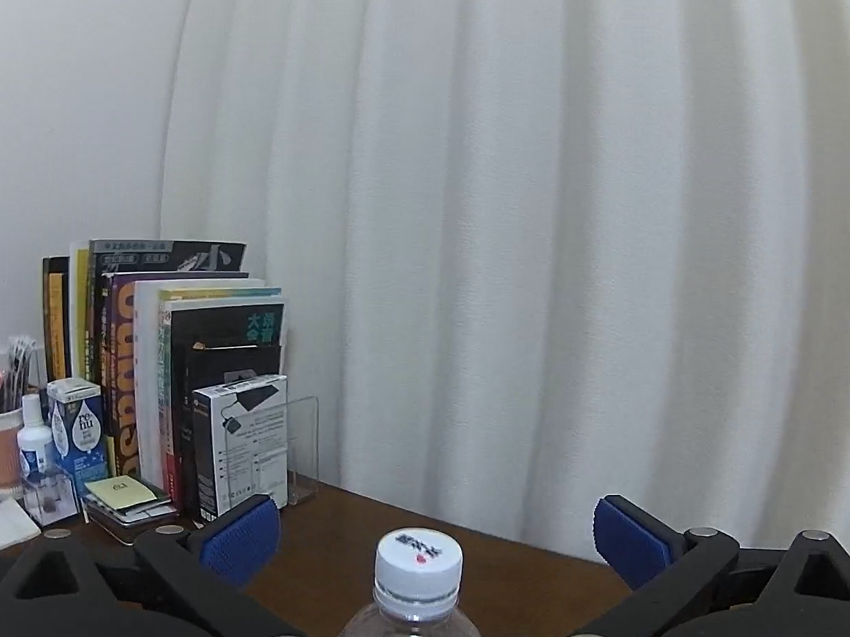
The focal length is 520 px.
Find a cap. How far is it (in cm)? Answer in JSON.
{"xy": [419, 564], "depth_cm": 16.0}
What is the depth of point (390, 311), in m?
0.57
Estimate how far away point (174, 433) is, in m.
0.47
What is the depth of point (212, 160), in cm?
66.3
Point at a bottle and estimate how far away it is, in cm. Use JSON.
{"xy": [36, 437], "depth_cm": 43.3}
